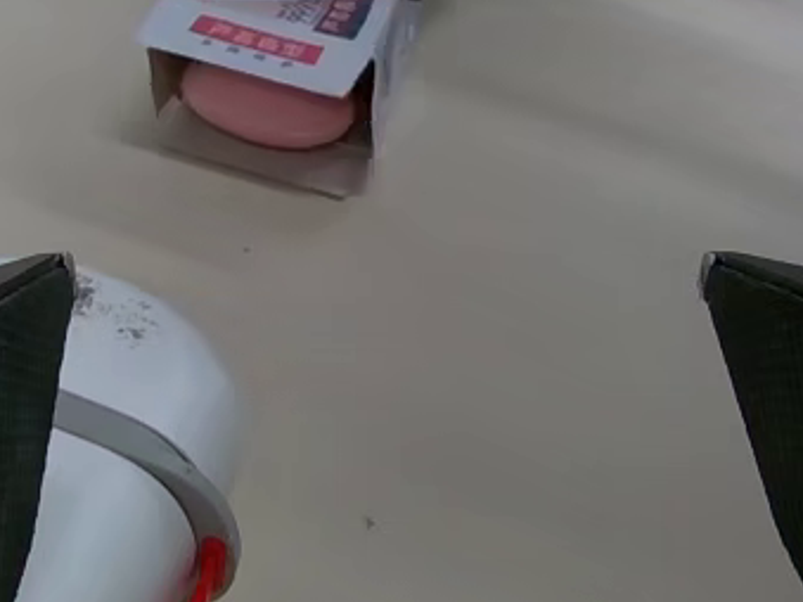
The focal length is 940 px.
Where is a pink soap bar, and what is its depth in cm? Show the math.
Location: (264, 112)
Edges: (180, 94), (350, 128)
Apparent span = sqrt((350 - 180)^2 + (128 - 94)^2) = 173 px
True span ≈ 4.5 cm
Distance = focal length * true span / apparent span = 940 * 4.5 / 173 = 24.5 cm
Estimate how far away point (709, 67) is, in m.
0.33
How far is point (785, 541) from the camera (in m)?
0.09
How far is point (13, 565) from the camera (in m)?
0.08
